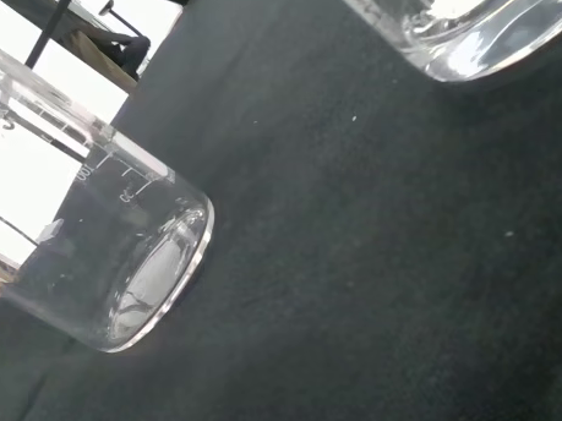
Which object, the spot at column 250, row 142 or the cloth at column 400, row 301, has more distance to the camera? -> I think the spot at column 250, row 142.
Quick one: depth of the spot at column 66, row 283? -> Approximately 9 inches.
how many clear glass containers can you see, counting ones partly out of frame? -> two of them
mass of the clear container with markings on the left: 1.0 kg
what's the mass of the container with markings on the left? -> its mass is 1.0 kg.
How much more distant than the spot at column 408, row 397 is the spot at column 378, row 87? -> Close to 3 inches.
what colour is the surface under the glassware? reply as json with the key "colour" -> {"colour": "black"}
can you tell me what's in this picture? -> a tilted close-up of two clear glass containers, both partly cut off, on a dark surface with a bright background in the top left corner.
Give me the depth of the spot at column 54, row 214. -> 9 inches from the camera.
